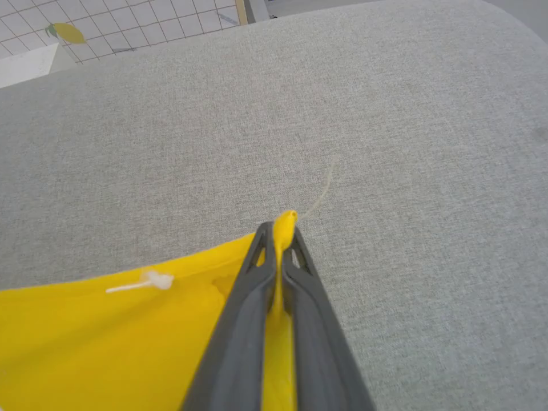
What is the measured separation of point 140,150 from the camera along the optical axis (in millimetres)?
207

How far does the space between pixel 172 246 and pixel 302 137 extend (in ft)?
0.372

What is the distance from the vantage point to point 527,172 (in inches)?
7.19

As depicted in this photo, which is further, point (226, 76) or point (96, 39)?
point (96, 39)

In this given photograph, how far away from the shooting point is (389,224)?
16.8 cm

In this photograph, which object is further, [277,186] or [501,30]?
[501,30]

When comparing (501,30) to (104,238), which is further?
(501,30)

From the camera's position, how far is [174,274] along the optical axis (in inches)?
6.00

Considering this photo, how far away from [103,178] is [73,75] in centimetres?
15.7

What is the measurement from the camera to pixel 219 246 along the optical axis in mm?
164

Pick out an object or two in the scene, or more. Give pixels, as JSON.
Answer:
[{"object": "loose thread", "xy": [321, 192]}]

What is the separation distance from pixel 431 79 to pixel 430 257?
0.476 feet

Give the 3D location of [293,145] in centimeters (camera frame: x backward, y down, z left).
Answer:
(-19.7, -4.2, -1.4)

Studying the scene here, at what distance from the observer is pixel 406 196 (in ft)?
0.575

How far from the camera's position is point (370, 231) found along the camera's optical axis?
167mm

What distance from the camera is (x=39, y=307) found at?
14.6 cm

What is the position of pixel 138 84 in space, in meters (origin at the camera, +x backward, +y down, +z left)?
(-0.246, -0.107, 0.120)

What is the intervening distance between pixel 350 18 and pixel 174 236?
26.2cm
